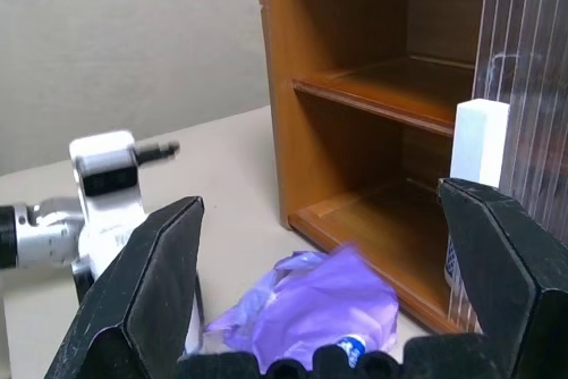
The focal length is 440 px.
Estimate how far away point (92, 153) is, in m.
0.316
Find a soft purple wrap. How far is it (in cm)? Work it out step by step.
Location: (318, 299)
Edge pixels: (218, 331), (391, 288)
Span in the image = √((391 − 218)² + (331 − 288)²) = 178 px
Physical span ≈ 12.1 cm
Distance = focal length × physical span / span in the image = 440 × 12.1 / 178 = 29.9 cm
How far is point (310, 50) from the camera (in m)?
0.439
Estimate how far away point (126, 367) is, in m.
0.069
